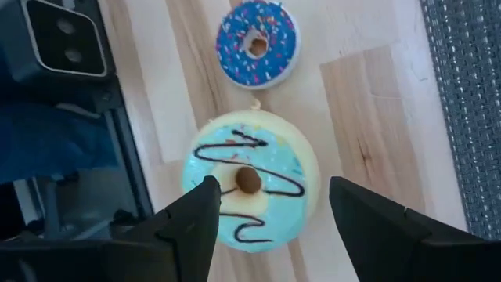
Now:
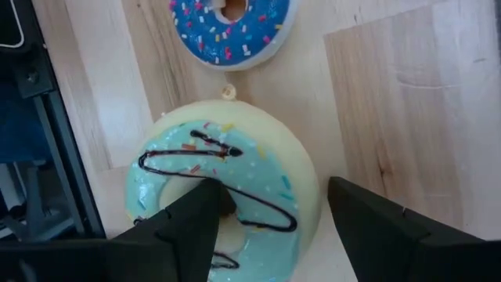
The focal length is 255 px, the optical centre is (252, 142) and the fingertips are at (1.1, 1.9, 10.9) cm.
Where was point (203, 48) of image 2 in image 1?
[238, 75]
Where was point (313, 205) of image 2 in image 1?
[315, 178]
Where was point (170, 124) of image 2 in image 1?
[217, 126]
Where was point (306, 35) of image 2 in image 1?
[307, 65]
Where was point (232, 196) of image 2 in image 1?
[259, 174]
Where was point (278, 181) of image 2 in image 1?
[291, 162]
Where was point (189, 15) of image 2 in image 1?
[230, 54]
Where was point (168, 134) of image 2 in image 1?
[216, 133]
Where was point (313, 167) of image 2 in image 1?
[314, 154]
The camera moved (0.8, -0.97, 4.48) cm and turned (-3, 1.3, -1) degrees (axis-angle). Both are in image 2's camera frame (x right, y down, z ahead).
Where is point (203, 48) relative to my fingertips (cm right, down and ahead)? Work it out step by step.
Match in image 1: (238, 75)
Lens distortion: small
Corrected for the turn = (238, 75) rotated by (3, -1.3, 1) degrees = (233, 60)
Shift in x = 233 − 203 = 30 px
Pixels from centre = 233 − 252 = -19 px
Depth = (focal length × move right − pixels from centre × move ahead) / shift = (255 × 0.8 − (-19) × 4.48) / 30 = (204 − (-85.12)) / 30 = 289.12 / 30 = 9.6 cm
Right of the camera = (x − centre x) × depth / focal length = (203 − 252) × 9.6 / 255 = -1.8 cm
Down from the camera = (y − centre y) × depth / focal length = (48 − 142) × 9.6 / 255 = -3.5 cm
From the fingertips = (right, down, depth) − fingertips = (-1.8, -3.5, 9.6) − (1.1, 1.9, 10.9) = (-2.9, -5.4, -1.3) cm
Is that point where the fingertips would close? no
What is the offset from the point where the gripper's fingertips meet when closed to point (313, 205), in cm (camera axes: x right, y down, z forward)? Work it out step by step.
Match in image 1: (315, 178)
Lens distortion: small
Corrected for the turn = (315, 178) rotated by (3, -1.3, 1) degrees = (308, 165)
Shift in y = 165 − 205 = -40 px
Pixels from centre = 165 − 142 = 23 px
Depth = (focal length × move down − pixels from centre × move ahead) / shift = (255 × (-0.97) − 23 × 4.48) / (-40) = (-247.35 − 103.04) / (-40) = -350.39 / (-40) = 8.8 cm
Right of the camera = (x − centre x) × depth / focal length = (313 − 252) × 8.8 / 255 = 2.1 cm
Down from the camera = (y − centre y) × depth / focal length = (205 − 142) × 8.8 / 255 = 2.2 cm
From the fingertips = (right, down, depth) − fingertips = (2.1, 2.2, 8.8) − (1.1, 1.9, 10.9) = (1.0, 0.3, -2.1) cm
Is that point where the fingertips would close? yes
